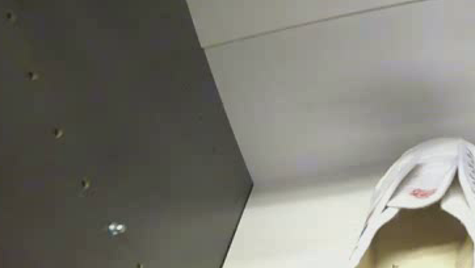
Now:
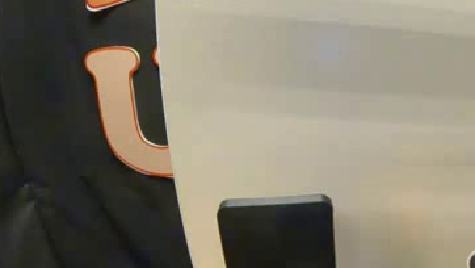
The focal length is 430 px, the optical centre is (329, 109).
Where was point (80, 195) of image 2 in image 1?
hidden
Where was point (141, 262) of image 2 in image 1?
hidden
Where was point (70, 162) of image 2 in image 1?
hidden
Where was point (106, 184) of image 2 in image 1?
hidden
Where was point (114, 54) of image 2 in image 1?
hidden
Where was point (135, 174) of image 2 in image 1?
hidden
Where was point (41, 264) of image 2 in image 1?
hidden
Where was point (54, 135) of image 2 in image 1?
out of view
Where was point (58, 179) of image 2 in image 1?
out of view
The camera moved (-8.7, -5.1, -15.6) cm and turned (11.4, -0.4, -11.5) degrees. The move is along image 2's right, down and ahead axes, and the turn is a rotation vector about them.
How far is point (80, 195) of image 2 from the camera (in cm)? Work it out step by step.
In image 1: hidden, so can't triangulate
Depth by eye ≈ 78.2 cm
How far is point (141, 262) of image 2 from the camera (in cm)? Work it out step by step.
In image 1: hidden, so can't triangulate
Depth by eye ≈ 79.4 cm
